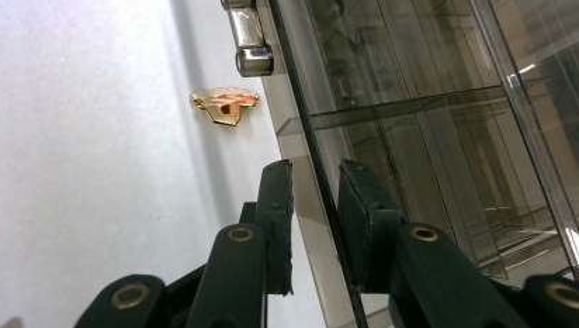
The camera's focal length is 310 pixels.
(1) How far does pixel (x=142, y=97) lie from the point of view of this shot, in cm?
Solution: 16.7 centimetres.
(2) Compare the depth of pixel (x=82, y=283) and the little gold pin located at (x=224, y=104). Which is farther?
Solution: The little gold pin located at (x=224, y=104).
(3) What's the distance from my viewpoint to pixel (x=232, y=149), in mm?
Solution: 177 millimetres.
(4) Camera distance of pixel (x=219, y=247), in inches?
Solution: 2.5 inches.
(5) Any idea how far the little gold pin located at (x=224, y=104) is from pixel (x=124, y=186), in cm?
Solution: 6.7 centimetres.
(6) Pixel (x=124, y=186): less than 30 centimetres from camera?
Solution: Yes.
